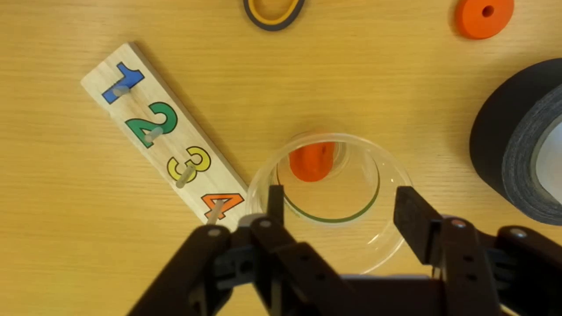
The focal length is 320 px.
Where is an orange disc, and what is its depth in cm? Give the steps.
Position in the image: (483, 14)
Edges: (455, 19), (509, 19)
Apparent size = 509 - 455 = 54 px
Physical size: about 3.6 cm
Distance = focal length * physical size / apparent size = 320 * 3.6 / 54 = 21.3 cm
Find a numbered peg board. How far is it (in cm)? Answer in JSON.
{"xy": [143, 110], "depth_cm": 26.1}
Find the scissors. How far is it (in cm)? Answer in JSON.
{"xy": [272, 25], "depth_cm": 23.5}
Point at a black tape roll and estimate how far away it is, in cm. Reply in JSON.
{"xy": [520, 114], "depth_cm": 22.1}
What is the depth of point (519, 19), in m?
0.24
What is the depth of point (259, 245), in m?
0.11
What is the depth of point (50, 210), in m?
0.32
